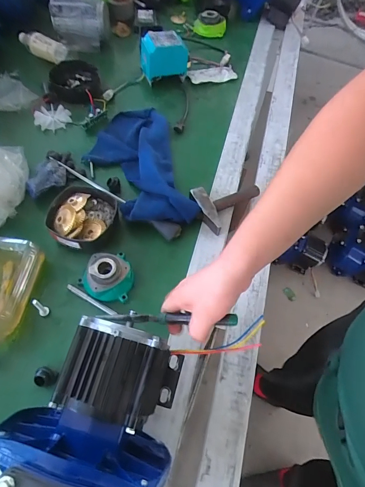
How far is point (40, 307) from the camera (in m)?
0.566
